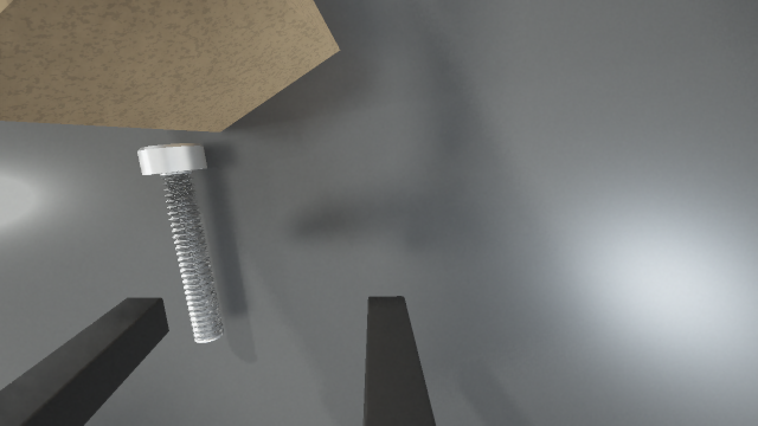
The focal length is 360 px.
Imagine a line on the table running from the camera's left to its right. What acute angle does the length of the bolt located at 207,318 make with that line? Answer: 84°
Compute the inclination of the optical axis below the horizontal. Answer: 75°
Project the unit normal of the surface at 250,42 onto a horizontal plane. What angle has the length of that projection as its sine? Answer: 90°
